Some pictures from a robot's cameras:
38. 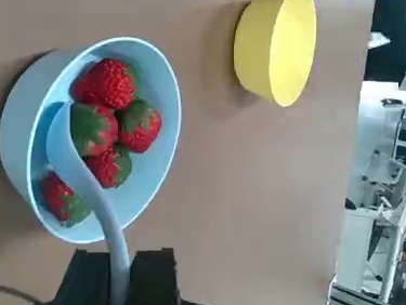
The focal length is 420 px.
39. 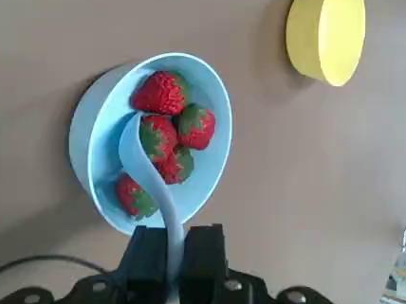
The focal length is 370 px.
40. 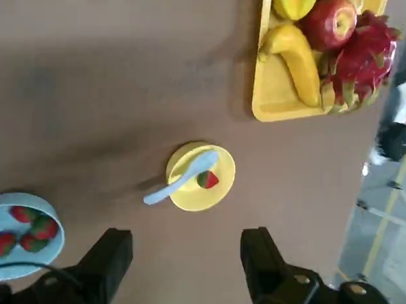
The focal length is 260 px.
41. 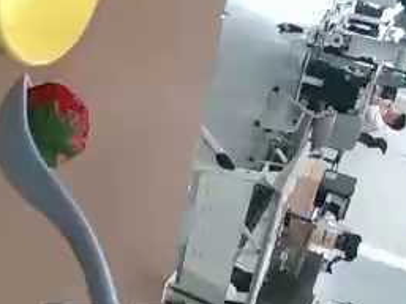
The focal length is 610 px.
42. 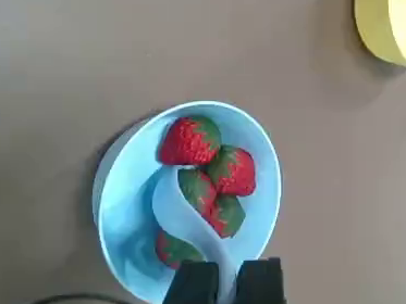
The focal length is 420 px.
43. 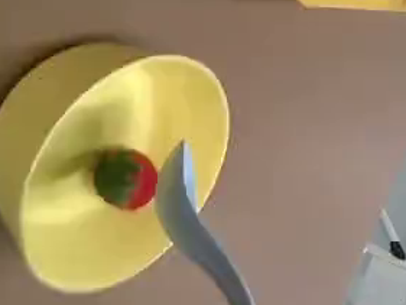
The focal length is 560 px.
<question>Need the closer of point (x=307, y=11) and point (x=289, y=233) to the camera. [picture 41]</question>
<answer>point (x=289, y=233)</answer>
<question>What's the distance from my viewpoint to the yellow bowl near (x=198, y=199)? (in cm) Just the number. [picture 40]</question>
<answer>44.3</answer>
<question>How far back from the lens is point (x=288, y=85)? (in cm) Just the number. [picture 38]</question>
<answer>47.8</answer>
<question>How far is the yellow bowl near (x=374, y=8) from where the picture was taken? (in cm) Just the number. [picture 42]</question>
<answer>32.2</answer>
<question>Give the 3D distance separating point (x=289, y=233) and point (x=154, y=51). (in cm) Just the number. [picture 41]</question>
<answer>230.6</answer>
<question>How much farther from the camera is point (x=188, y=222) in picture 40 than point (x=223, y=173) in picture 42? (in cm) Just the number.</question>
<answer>23.6</answer>
